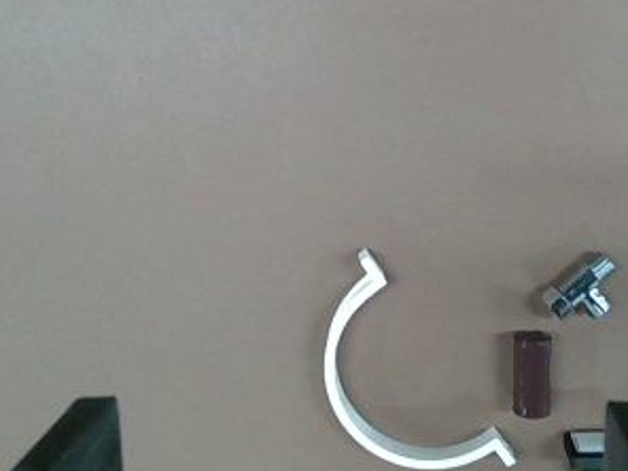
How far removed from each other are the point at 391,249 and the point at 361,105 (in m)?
0.11

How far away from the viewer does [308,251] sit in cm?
64.6

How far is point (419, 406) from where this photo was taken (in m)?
0.66

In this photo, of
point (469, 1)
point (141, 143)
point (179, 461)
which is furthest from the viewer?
point (179, 461)

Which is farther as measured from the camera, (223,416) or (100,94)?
(223,416)

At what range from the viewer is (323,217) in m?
0.64

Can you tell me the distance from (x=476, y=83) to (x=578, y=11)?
0.313 feet

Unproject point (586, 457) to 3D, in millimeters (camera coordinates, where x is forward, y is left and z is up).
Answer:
(629, -208, -169)

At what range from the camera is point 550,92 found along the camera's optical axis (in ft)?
1.99

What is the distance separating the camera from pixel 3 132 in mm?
648

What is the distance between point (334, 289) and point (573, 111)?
0.23m

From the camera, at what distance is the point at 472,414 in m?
0.66

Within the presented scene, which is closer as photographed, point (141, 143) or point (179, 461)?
point (141, 143)

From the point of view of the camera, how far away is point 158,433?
683mm

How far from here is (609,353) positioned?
0.64 meters

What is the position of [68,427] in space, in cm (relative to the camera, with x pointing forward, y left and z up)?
(14.8, 4.0, -3.2)

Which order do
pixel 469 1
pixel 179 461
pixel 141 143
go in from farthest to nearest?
pixel 179 461 > pixel 141 143 > pixel 469 1

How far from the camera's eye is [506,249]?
63.3 centimetres

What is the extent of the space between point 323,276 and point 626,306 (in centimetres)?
23.9

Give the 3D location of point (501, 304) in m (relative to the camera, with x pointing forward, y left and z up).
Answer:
(0.642, -0.147, -0.054)

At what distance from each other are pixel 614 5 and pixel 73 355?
0.50 metres

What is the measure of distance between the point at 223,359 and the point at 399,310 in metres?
0.14

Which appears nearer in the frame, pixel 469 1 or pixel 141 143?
pixel 469 1
